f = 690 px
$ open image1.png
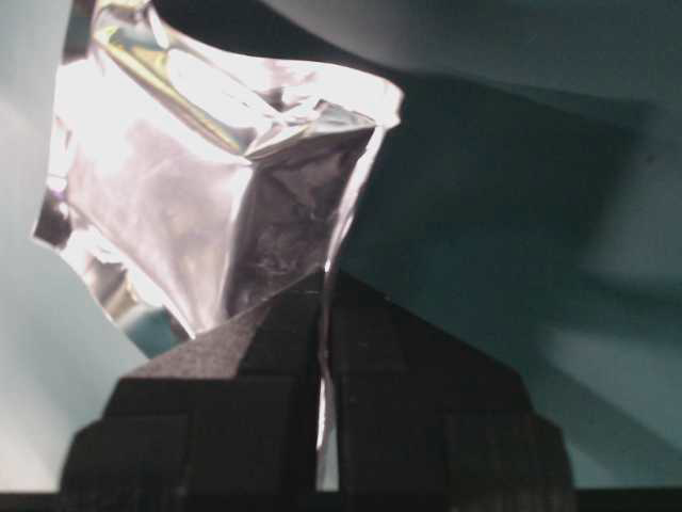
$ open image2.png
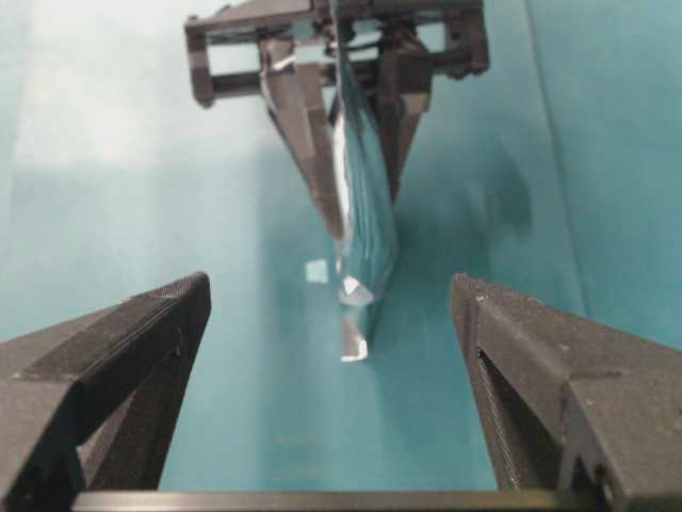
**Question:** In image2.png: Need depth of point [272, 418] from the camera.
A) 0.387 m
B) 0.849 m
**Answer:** A) 0.387 m

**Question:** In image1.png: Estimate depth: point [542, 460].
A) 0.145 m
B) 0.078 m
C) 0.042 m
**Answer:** B) 0.078 m

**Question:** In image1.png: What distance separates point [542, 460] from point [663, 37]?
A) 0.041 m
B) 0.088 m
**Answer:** B) 0.088 m

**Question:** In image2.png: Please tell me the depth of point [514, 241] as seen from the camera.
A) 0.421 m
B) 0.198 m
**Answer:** A) 0.421 m

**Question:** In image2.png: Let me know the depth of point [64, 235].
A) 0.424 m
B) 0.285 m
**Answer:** A) 0.424 m

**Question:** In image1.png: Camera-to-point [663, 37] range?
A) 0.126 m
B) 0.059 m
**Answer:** A) 0.126 m

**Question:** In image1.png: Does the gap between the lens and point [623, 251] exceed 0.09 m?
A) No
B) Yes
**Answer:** B) Yes

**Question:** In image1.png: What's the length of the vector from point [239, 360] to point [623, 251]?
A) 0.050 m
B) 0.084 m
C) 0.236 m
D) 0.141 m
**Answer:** B) 0.084 m

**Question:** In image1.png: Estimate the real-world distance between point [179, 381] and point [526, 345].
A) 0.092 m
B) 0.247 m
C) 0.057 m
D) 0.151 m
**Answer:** A) 0.092 m

